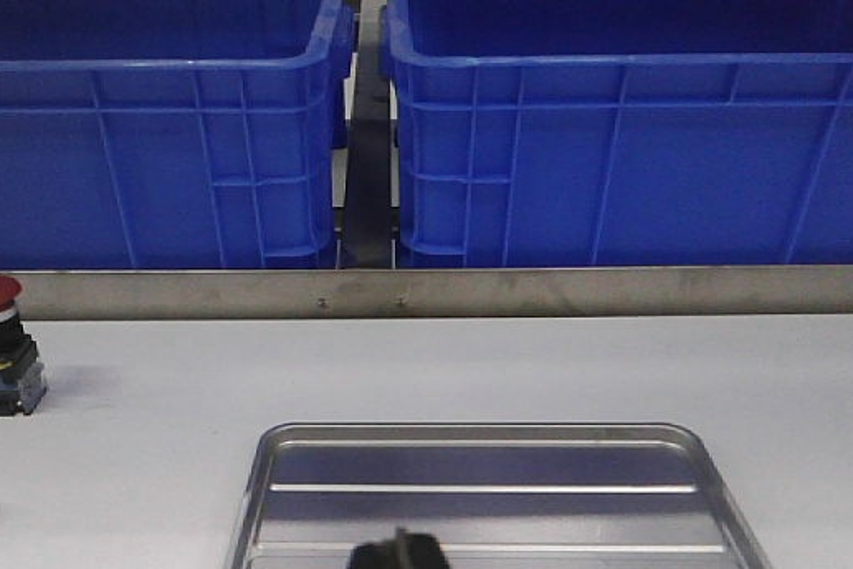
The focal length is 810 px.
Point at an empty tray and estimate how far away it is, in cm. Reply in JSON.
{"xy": [503, 525], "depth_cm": 39.3}
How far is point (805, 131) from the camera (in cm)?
52.6
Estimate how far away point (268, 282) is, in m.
0.592
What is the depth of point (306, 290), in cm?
59.5
